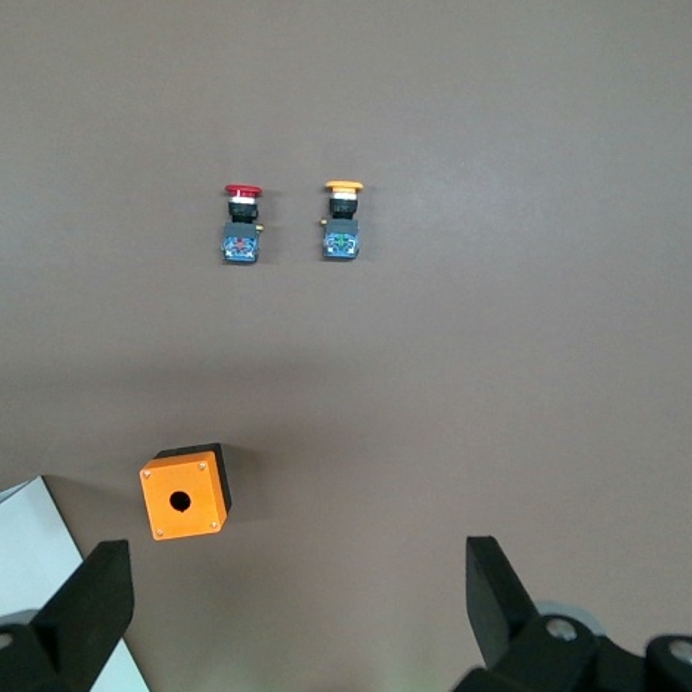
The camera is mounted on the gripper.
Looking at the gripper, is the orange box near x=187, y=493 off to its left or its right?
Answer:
For the orange box near x=187, y=493, it's left.
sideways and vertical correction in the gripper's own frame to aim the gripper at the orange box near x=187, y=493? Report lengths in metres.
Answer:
It's 0.137 m left and 0.144 m down.
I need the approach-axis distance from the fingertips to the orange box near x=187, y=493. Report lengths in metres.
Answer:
That'd be 0.403 m.
